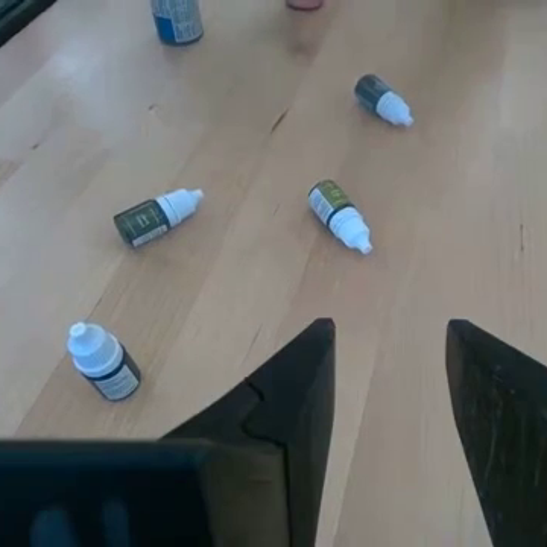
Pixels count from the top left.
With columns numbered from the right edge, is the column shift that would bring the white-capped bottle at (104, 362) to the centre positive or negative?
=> Negative
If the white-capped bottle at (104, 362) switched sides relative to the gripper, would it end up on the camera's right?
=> Yes
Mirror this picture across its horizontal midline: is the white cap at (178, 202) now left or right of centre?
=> Left
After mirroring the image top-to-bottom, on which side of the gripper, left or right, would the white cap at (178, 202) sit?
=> Left
